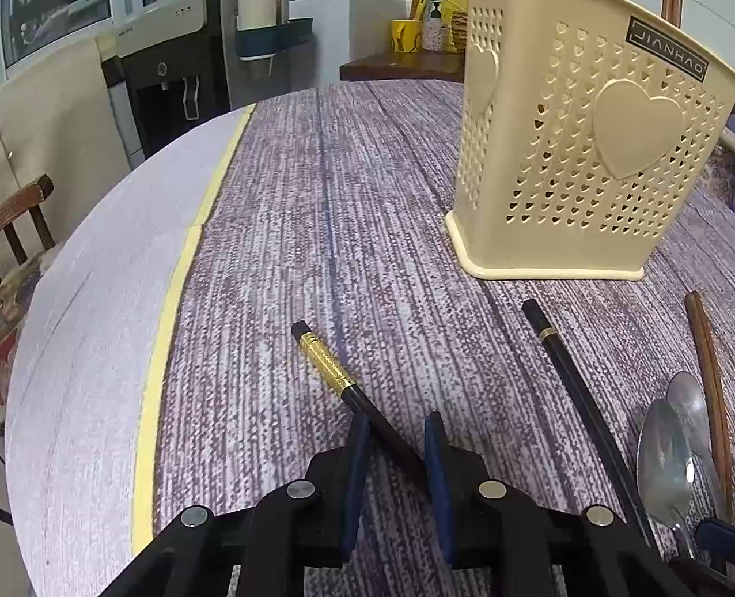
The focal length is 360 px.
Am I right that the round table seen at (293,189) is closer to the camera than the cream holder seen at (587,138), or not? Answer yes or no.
No

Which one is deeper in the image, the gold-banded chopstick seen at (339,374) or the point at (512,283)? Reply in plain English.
I think the point at (512,283).

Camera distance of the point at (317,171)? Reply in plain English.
258 millimeters.

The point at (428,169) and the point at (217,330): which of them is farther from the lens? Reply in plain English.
Probably the point at (428,169).

